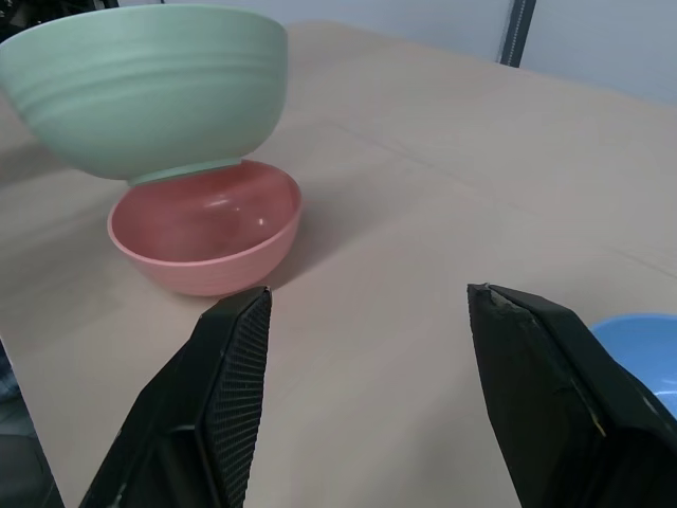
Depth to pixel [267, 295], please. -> It's roughly 3.9 inches from the lens.
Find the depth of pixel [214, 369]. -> Roughly 2.6 inches from the viewpoint.
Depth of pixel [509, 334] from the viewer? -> I'd estimate 3.1 inches.
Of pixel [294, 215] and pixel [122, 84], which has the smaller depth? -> It looks like pixel [122, 84] is nearer.
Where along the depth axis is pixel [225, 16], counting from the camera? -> 7.2 inches, roughly.
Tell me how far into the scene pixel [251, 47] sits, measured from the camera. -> Close to 7.8 inches.
